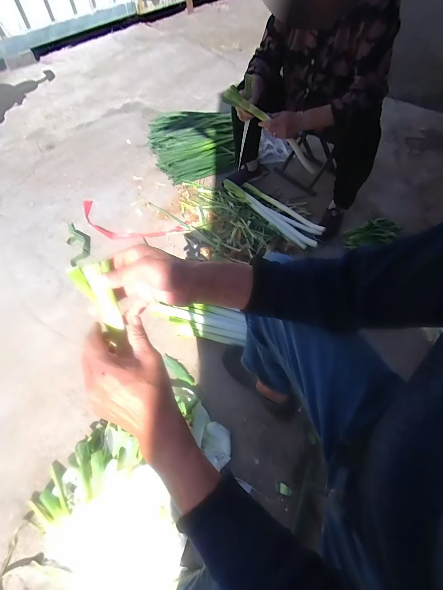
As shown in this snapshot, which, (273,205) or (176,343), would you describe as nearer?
(176,343)

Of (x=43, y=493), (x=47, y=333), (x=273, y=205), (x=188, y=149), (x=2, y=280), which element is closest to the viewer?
(x=43, y=493)

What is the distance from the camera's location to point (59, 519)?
0.689 metres

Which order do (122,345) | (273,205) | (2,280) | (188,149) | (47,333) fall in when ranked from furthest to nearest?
(188,149)
(273,205)
(2,280)
(47,333)
(122,345)

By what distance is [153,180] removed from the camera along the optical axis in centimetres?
144.6

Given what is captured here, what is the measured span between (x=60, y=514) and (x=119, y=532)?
155 millimetres

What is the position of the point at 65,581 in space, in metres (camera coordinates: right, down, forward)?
(-0.361, 0.665, 0.645)

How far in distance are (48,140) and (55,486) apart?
5.785ft

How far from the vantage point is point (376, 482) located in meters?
0.326

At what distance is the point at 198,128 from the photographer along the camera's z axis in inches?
57.24

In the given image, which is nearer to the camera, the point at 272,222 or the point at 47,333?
the point at 47,333

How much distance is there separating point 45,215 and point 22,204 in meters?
0.159

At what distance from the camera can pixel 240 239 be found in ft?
3.877

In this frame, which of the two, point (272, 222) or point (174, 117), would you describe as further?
point (174, 117)

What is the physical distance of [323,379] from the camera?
456 millimetres

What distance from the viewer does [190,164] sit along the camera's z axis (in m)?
1.477

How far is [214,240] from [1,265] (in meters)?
0.889

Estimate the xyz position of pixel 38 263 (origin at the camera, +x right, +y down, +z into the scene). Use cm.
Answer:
(-76.0, -13.1, 115.2)

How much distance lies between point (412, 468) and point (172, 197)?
1356 millimetres

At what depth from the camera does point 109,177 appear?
1.454 metres

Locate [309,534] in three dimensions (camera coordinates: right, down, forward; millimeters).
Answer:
(218, 592, 687)

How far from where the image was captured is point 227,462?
757 mm

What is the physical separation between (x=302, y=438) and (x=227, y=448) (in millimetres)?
228
